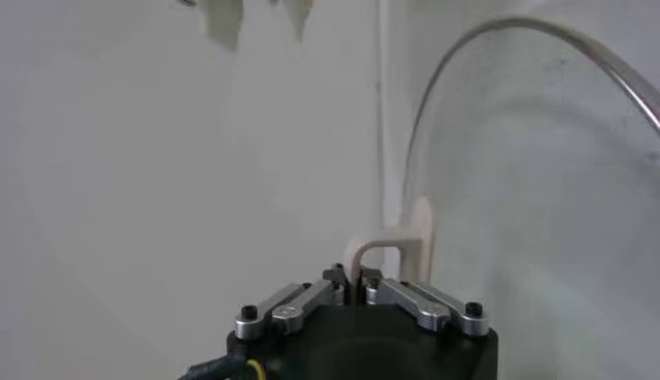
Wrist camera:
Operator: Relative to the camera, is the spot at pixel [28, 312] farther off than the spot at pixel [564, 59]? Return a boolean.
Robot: True
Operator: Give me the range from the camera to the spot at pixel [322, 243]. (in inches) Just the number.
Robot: 24.8
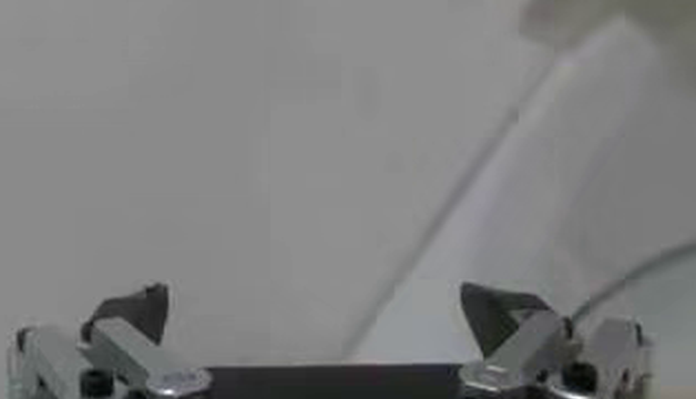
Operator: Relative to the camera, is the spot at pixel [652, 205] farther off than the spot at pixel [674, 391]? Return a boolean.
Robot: True
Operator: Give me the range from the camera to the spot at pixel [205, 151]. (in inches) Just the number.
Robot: 27.2
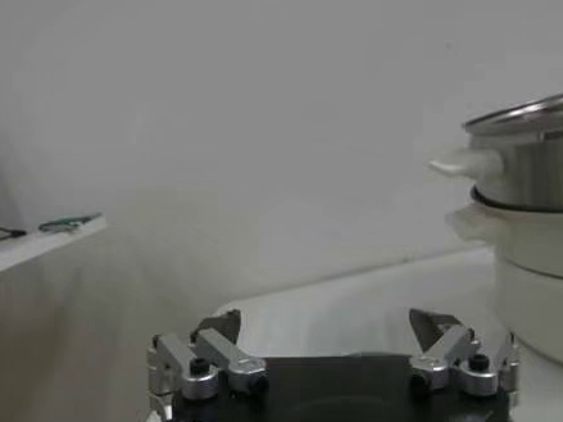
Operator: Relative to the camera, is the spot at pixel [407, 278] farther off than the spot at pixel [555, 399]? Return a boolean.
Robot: True
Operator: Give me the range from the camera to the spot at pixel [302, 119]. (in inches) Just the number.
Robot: 27.4
